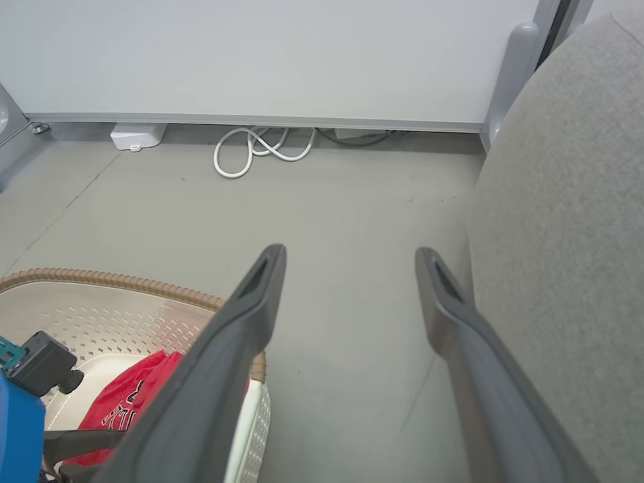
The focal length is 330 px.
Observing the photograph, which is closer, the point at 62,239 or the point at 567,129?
the point at 567,129

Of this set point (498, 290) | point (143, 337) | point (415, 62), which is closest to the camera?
point (498, 290)

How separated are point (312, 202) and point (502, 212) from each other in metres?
0.360

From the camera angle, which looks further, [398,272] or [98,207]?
[98,207]

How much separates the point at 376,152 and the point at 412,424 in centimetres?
48.6

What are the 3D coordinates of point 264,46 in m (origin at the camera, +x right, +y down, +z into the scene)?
(-0.090, -0.307, 0.518)

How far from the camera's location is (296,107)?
59.0cm

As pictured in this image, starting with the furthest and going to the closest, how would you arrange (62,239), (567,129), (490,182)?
(62,239), (490,182), (567,129)

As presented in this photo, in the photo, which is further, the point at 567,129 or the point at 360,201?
the point at 360,201

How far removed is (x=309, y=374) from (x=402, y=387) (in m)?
0.108

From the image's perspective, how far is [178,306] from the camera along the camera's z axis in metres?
0.297

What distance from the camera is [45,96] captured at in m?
0.655

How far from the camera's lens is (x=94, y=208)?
23.76 inches

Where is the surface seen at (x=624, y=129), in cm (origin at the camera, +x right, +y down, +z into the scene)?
(14.6, -5.4, 14.0)

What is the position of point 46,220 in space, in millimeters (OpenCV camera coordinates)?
(-475, -37, 593)

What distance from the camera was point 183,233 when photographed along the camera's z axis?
547 mm

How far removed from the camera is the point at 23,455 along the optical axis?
18.9cm

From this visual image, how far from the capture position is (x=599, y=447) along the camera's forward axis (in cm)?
11.4

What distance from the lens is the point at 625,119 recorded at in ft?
0.465

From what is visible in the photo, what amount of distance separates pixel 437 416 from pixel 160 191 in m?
0.574

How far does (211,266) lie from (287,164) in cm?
25.3

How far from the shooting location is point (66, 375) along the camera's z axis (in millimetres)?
244

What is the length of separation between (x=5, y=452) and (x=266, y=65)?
1.795 ft
